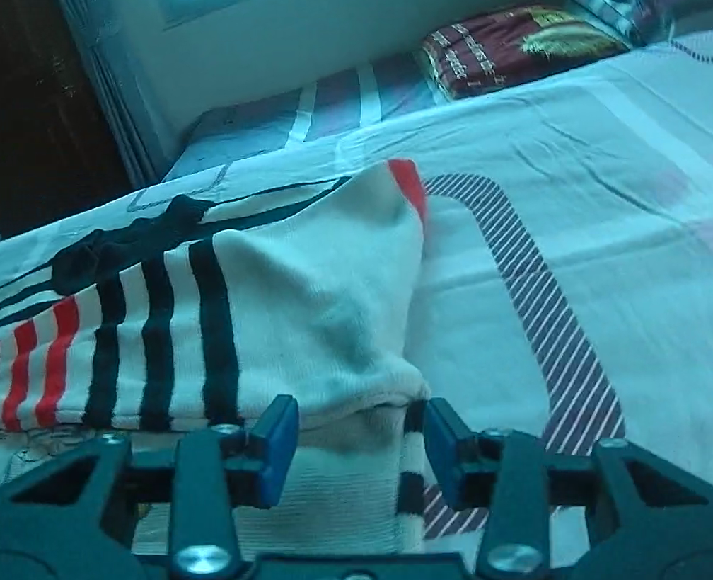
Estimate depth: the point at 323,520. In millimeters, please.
183 mm
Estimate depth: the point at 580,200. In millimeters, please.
297 mm
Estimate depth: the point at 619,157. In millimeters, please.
322 mm
